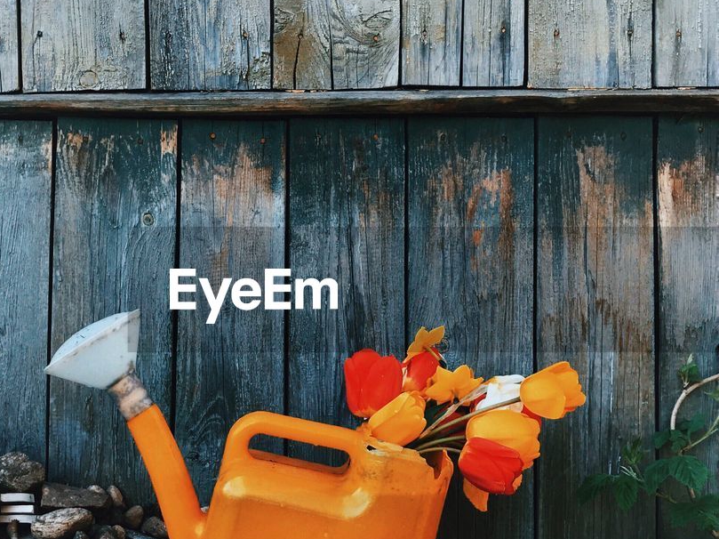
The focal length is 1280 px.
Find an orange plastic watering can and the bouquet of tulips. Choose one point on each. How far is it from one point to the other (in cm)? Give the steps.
Orange plastic watering can: pixel (289, 535), depth ≈ 115.4 cm
Bouquet of tulips: pixel (459, 410), depth ≈ 125.5 cm
Difference across the image ≈ 19.9 cm
Depth difference = 125.5 − 115.4 = 10.1 cm
Distance = √(difference across the image² + depth difference²) = √(19.9² + 10.1²) = 22.3 cm
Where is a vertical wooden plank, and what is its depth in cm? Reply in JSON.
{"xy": [591, 438], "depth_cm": 142.3}
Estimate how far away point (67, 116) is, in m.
1.440
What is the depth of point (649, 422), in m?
1.425
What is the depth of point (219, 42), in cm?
142.5
